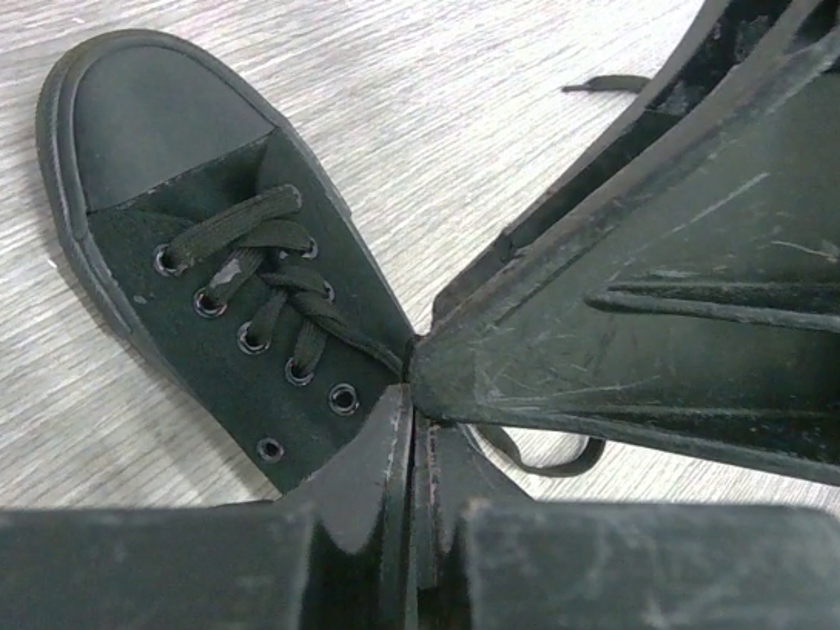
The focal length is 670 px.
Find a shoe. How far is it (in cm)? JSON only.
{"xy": [219, 259], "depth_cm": 19.7}
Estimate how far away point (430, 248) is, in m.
0.29
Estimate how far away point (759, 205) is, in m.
0.10
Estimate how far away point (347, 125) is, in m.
0.28
